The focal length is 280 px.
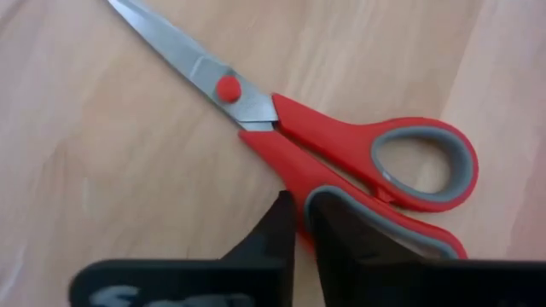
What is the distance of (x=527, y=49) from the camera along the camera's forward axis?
0.110 meters

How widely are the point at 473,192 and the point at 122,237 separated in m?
0.128

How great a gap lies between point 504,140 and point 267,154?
0.302 ft

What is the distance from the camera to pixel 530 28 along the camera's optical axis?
4.38 inches

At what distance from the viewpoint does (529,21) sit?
0.366 ft

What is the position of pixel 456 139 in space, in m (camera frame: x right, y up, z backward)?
(0.066, 0.006, -0.099)

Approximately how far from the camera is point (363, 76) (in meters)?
0.105

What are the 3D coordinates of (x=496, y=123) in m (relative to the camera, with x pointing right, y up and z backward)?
(0.086, 0.013, -0.106)

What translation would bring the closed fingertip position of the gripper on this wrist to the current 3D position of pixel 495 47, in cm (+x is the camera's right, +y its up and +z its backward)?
(7.8, 6.2, 0.0)

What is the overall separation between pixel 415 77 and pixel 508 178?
0.052 meters

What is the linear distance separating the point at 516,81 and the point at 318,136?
0.084 meters

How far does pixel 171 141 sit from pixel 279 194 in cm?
4.3

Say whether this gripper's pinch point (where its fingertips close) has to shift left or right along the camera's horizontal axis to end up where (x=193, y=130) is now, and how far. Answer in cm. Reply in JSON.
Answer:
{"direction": "left", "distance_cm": 3.9}

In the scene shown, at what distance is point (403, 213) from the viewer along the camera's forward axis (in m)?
0.100

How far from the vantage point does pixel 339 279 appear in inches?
2.70

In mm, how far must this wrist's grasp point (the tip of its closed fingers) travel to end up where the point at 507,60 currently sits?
100

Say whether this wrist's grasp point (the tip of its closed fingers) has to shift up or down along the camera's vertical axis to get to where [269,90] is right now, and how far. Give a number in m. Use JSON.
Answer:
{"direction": "up", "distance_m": 0.043}

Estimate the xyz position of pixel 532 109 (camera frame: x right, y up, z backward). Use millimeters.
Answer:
(102, 18, -108)

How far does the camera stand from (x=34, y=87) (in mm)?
98

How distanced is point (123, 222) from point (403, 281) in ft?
0.293

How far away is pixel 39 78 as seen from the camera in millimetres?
98

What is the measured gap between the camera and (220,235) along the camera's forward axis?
0.315 ft
